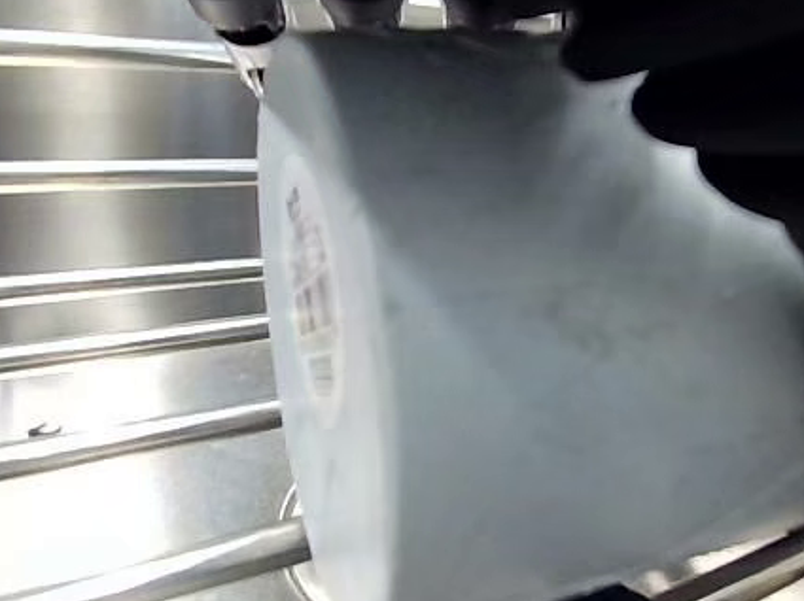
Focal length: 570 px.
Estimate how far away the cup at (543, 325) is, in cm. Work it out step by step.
True size ≈ 7.3 cm
Endpoints: (456, 32), (619, 579)
Size in pixels = √((619 − 456)² + (579 − 32)²) = 571 px
Distance from the camera = focal length × true size ÷ size in pixels = 570 × 7.3 ÷ 571 = 7.3 cm
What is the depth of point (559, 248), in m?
0.071
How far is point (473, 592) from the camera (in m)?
0.068
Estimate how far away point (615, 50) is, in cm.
6.3
